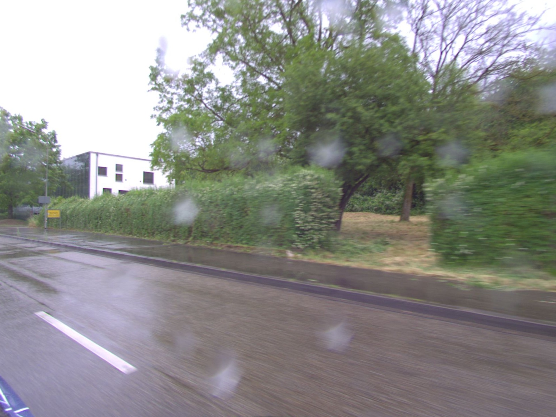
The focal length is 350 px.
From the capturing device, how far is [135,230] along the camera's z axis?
60.0 feet

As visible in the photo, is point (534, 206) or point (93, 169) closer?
point (534, 206)

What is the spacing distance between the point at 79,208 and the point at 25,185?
25.6 metres

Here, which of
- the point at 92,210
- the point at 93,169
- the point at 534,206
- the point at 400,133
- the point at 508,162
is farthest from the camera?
the point at 93,169

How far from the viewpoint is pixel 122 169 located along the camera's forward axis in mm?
53252

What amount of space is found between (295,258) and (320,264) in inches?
42.2

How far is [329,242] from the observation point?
10.8 m

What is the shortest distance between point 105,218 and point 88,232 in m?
3.84

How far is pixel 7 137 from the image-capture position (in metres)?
44.8

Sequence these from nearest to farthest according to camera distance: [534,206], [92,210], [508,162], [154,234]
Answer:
[534,206] < [508,162] < [154,234] < [92,210]

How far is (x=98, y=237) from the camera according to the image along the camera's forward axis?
21.8m

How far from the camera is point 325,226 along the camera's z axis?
1055 cm

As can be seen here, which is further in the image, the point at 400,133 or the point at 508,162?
the point at 400,133

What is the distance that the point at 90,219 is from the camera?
23836 mm

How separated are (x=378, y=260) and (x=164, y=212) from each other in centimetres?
970

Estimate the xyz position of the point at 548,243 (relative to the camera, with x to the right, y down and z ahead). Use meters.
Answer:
(5.02, 0.64, 6.59)

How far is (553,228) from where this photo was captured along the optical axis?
6591 mm

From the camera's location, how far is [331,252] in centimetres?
1079

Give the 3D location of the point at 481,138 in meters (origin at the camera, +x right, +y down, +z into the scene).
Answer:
(7.35, -2.45, 12.77)

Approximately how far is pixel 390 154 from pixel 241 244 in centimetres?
653

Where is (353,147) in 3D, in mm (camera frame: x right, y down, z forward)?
(2851, -2220, 13182)

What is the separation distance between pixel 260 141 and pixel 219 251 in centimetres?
811

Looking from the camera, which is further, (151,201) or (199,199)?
(151,201)
